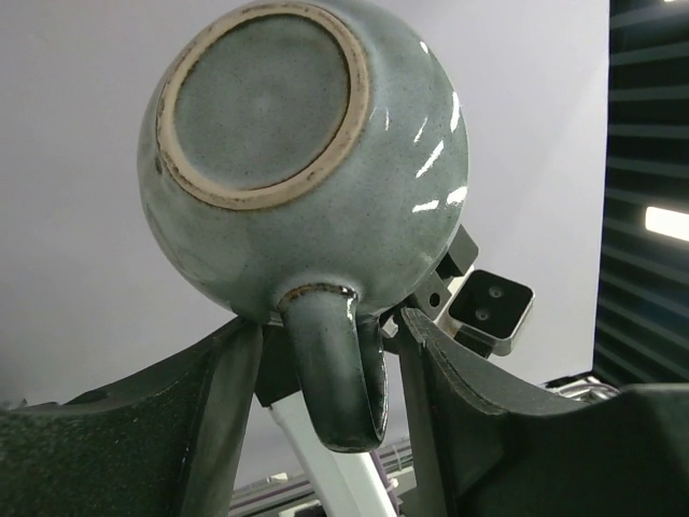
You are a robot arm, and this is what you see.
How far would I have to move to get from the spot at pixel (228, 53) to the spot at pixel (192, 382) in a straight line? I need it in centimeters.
About 7.6 centimeters apart.

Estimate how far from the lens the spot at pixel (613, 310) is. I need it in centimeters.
Maybe 252.0 centimeters.

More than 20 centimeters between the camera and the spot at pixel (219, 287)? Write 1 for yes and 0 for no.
0

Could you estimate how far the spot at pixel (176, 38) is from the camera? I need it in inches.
19.8 inches from the camera.

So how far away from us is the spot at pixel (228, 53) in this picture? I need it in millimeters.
It's about 100 millimeters away.

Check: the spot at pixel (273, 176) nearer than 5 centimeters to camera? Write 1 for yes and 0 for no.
0

